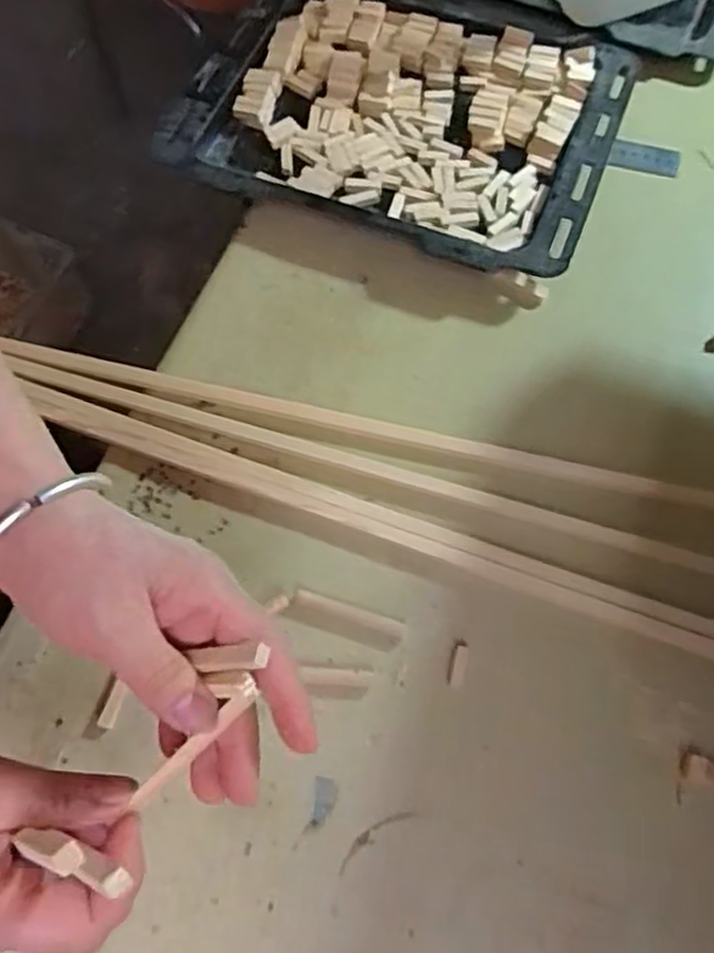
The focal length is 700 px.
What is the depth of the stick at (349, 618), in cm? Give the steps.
Endpoints: (293, 596), (404, 634)
Physical size ≈ 7.8 cm
Size in the image = √((404 − 293)² + (634 − 596)²) = 117 px
Distance from the camera = focal length × physical size ÷ size in the image = 700 × 7.8 ÷ 117 = 46.7 cm
